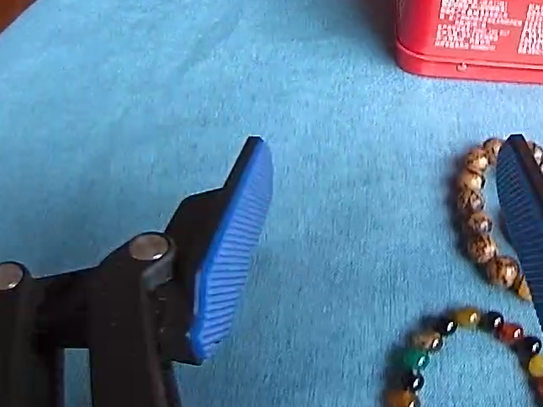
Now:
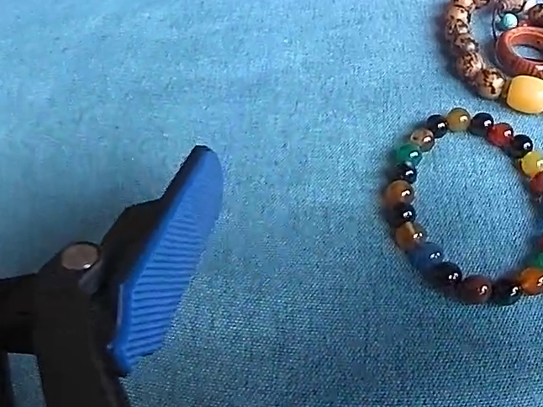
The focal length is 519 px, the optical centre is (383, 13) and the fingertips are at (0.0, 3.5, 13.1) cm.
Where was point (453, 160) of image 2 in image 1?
[460, 360]
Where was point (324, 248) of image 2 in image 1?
out of view
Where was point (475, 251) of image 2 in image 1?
out of view
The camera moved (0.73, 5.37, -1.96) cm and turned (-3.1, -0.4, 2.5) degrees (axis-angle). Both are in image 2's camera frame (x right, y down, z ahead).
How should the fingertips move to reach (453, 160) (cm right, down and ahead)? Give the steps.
In image 1: (460, 360)
Lens distortion: too large to triangulate
Depth by eye ≈ 16.1 cm
Right of the camera = (x - centre x) × depth / focal length = (453 - 383) × 16.1 / 519 = 2.2 cm
Down from the camera = (y - centre y) × depth / focal length = (160 - 13) × 16.1 / 519 = 4.6 cm
From the fingertips = (right, down, depth) - fingertips = (2.2, 4.6, 16.1) - (0.0, 3.5, 13.1) = (2.2, 1.1, 3.0) cm
Between the fingers? no
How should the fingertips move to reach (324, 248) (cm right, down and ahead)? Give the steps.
In image 1: out of view, so can't triangulate
Depth by eye ≈ 13.0 cm
Right of the camera ≈ -1.6 cm
Down from the camera ≈ 6.4 cm
From the fingertips = (right, down, depth) - fingertips = (-1.6, 6.4, 13.0) - (0.0, 3.5, 13.1) = (-1.6, 2.9, -0.1) cm
Between the fingers? no
